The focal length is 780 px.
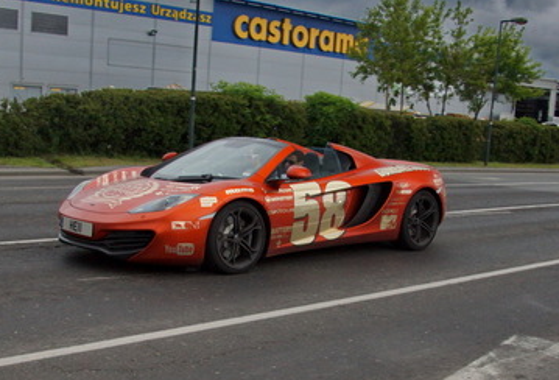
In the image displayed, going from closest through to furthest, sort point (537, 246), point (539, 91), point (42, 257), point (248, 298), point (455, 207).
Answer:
point (248, 298), point (42, 257), point (537, 246), point (455, 207), point (539, 91)

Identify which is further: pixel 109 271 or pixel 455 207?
pixel 455 207

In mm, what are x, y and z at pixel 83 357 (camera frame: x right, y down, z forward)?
(-1215, 1038, 4821)

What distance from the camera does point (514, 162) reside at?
135ft

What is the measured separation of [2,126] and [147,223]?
14.6 m

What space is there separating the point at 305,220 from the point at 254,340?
2784 millimetres

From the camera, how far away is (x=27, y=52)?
4337 cm

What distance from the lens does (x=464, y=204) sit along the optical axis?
638 inches

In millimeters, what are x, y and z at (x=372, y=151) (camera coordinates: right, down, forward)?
(3642, -1479, 30293)

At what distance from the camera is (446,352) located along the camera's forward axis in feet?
17.8

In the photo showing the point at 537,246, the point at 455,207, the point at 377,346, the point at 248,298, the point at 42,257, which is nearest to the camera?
the point at 377,346

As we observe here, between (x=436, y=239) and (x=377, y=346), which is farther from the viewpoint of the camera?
(x=436, y=239)

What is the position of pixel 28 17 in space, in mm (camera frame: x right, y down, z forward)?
(-13524, -9262, 43214)

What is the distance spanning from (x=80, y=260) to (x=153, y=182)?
104cm

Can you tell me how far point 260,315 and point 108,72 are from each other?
4250cm

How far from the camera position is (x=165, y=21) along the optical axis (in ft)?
160

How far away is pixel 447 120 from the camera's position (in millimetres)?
34992

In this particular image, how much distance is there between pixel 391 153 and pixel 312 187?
949 inches

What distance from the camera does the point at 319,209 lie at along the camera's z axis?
8.20 metres

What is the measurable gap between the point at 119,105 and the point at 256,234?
15444 mm

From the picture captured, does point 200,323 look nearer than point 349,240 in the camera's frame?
Yes

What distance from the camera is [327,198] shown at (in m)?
8.31

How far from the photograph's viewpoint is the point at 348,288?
7.20 meters
